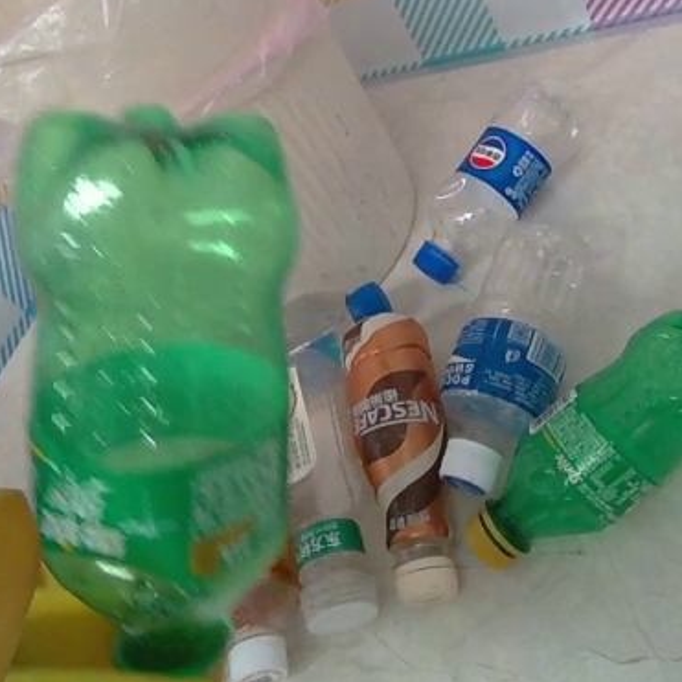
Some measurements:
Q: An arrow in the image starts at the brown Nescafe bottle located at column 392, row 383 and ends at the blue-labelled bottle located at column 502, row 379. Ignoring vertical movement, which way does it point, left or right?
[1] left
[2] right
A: 2
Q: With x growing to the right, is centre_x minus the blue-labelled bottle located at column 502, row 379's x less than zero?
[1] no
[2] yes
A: 2
